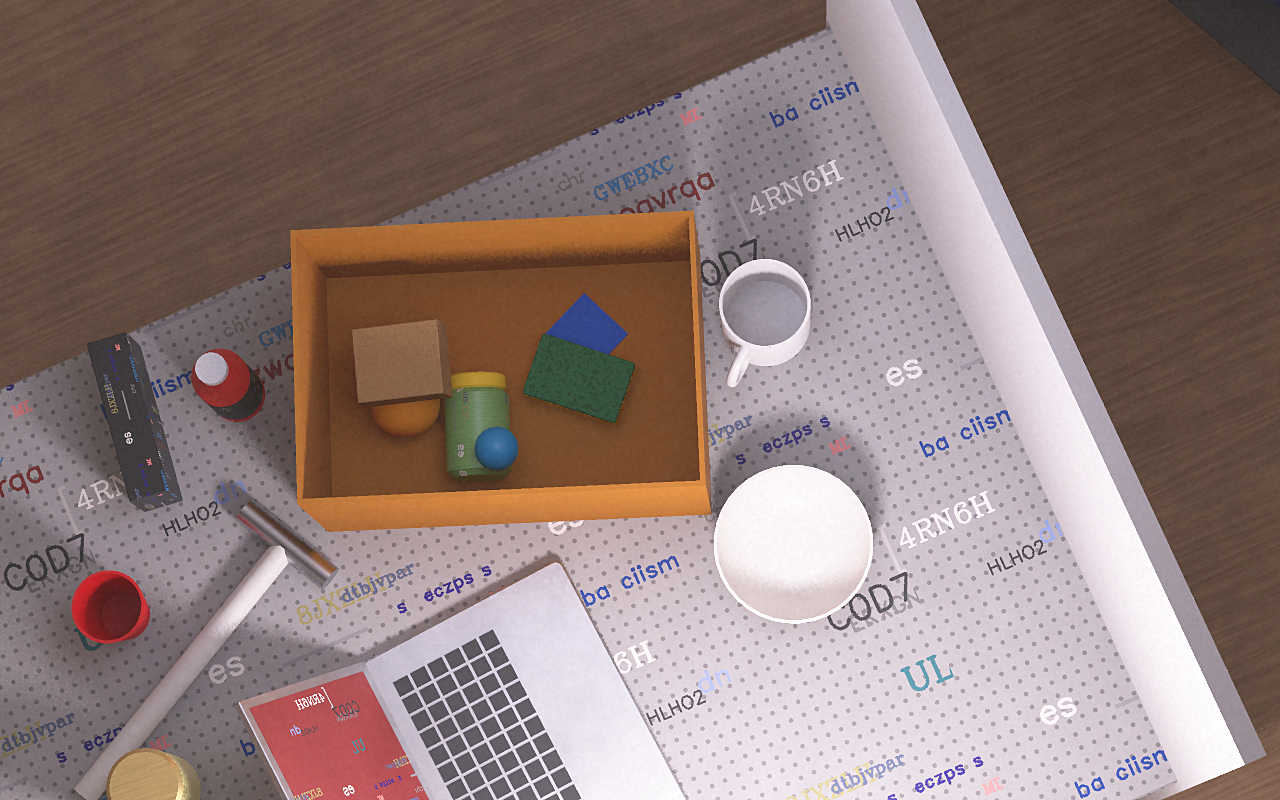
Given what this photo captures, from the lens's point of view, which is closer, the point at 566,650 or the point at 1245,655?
the point at 566,650

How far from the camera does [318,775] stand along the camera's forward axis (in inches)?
131.33

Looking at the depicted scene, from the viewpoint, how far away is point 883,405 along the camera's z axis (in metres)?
3.501

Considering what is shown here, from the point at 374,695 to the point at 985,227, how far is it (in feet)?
2.635

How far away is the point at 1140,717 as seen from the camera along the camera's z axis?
11.295 feet

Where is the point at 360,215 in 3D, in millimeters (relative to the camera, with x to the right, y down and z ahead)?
(-333, -220, 4222)

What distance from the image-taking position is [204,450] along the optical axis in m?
3.525

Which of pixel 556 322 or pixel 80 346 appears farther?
pixel 80 346

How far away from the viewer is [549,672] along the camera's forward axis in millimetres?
3464

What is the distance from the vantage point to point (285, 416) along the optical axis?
352.7cm

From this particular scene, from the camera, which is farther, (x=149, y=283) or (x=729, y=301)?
(x=149, y=283)

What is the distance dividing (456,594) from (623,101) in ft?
3.060

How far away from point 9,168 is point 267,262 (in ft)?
1.098

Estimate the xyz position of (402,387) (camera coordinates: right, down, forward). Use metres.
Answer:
(-0.229, -0.012, 3.410)

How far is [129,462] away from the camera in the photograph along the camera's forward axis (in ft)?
11.295

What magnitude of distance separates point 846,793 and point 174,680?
666 mm

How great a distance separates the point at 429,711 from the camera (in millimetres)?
3463
